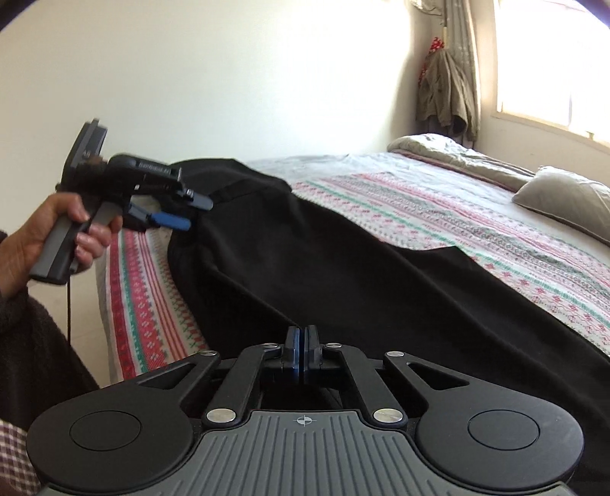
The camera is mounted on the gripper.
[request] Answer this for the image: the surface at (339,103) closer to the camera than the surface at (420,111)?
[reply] Yep.
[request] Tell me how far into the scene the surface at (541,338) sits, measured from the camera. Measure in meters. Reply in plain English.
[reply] 0.20 m or so.
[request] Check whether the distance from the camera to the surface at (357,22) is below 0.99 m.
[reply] Nope.
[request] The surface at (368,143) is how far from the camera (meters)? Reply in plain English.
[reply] Its depth is about 1.90 m.
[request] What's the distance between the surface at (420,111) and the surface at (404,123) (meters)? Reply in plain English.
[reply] Approximately 0.19 m.
